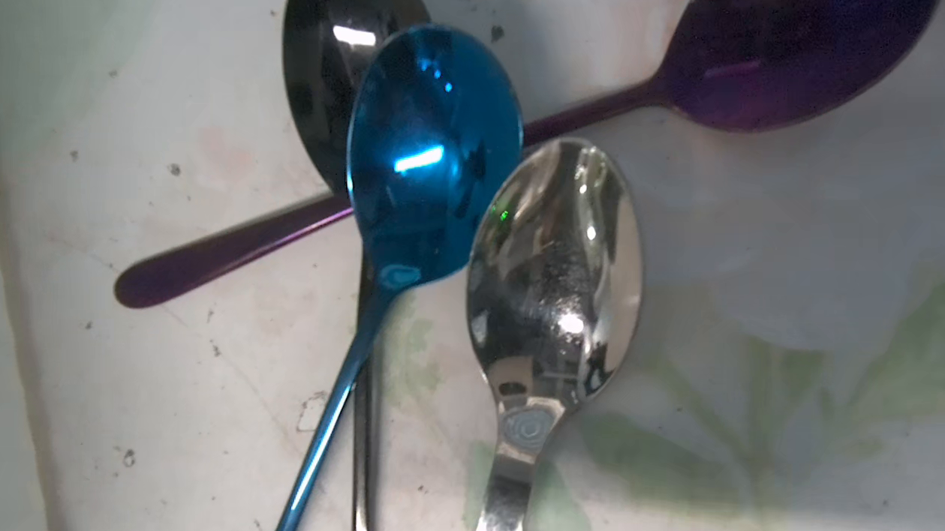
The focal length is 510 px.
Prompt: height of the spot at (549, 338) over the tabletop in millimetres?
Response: roughly 24 mm

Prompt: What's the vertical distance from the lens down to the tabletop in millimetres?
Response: roughly 131 mm

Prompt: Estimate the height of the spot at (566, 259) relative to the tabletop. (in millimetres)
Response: roughly 26 mm

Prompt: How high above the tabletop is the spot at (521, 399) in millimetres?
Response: roughly 19 mm

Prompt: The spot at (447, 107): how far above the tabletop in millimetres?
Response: roughly 29 mm

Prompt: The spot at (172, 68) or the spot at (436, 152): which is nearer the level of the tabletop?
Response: the spot at (172, 68)

